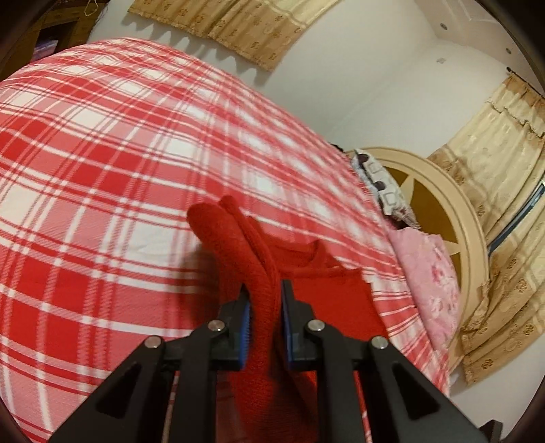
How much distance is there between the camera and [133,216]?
0.178m

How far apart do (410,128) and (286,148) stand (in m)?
1.446

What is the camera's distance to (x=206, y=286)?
192 mm

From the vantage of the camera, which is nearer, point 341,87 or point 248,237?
point 248,237

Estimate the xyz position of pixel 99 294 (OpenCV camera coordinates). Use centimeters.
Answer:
(-13.4, 5.0, 12.2)

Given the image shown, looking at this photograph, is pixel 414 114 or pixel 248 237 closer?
pixel 248 237

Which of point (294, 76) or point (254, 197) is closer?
point (254, 197)

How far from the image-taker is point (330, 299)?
28.5 centimetres

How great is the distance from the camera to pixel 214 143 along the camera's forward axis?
1.128 feet

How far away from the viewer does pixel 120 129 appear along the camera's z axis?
0.216 meters

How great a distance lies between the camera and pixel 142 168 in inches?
8.43

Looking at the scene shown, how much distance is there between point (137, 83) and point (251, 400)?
542 millimetres

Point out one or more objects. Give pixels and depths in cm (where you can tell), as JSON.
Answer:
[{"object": "sweater", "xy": [238, 245], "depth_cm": 12.0}, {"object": "pink flowered pillow", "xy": [432, 273], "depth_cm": 67.2}, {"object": "patterned pillow", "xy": [381, 184], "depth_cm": 106.1}, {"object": "cream round headboard", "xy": [456, 204]}]

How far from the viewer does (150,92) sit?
31.5 centimetres

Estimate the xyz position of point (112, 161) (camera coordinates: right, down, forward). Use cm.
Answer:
(-18.4, -8.5, 18.8)

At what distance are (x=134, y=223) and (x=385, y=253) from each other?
742 mm

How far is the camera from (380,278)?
499 mm

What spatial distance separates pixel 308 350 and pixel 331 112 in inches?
91.31
